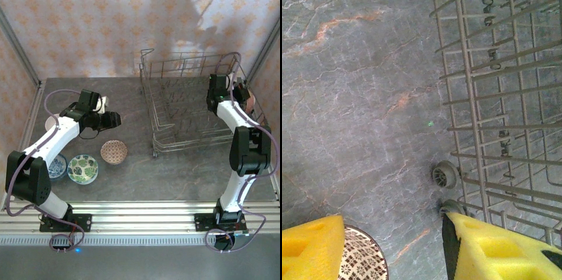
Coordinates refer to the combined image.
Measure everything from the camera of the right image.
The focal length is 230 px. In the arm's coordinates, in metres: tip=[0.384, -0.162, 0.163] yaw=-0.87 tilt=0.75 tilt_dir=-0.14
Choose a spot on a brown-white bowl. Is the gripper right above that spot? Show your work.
Brown-white bowl: pixel (361, 259)
Spot straight below the gripper: (306, 181)
Offset right in the image: about 0.037 m
Offset up in the image: about -0.069 m
Image right, in the arm's axes = (cos(yaw), sin(yaw)) = (cos(-0.87), sin(-0.87)) = (0.645, -0.764)
Image up, in the arm's axes = (-sin(yaw), cos(yaw)) = (0.764, 0.645)
Move = offset right * image right + offset up * image up = 0.037 * (0.645, -0.764) + (-0.069) * (0.764, 0.645) = (-0.029, -0.073) m
Goal = tip + move = (0.384, -0.162) + (-0.029, -0.073) = (0.355, -0.235) m
Distance to move = sqrt((-0.029)^2 + (-0.073)^2) = 0.079 m
Lined up (within 0.02 m)? 0.079 >= 0.02, so no
